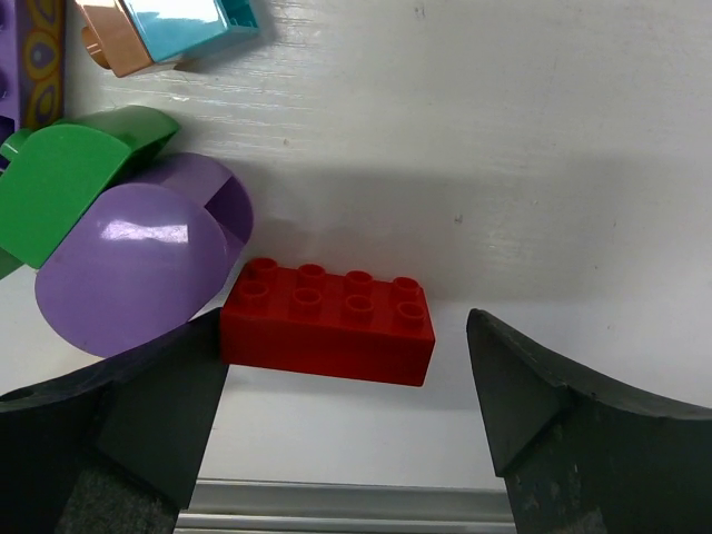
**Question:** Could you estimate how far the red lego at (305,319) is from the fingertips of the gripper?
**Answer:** 0.027 m

